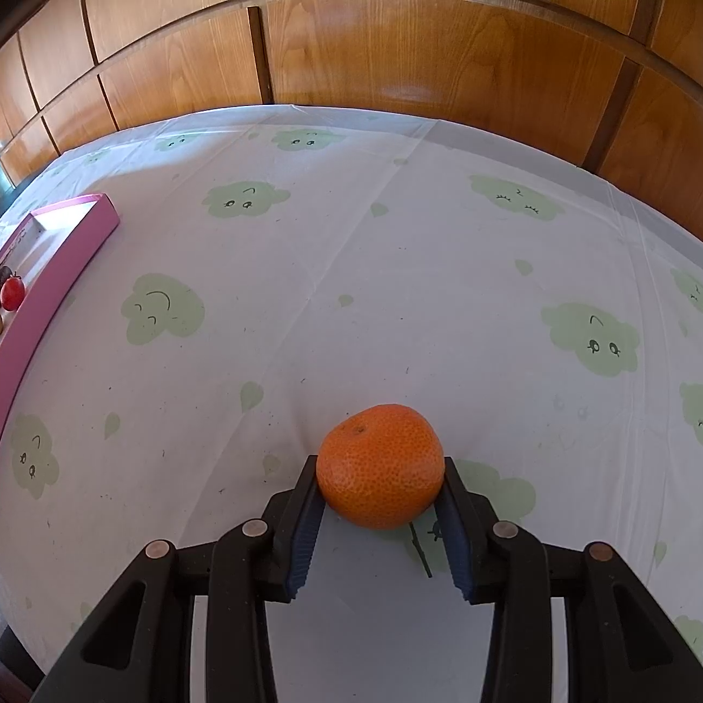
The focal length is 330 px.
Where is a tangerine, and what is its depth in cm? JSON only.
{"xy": [381, 465], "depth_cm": 9.2}
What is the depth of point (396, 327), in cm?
15.0
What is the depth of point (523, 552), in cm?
6.7
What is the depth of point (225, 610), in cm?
4.8
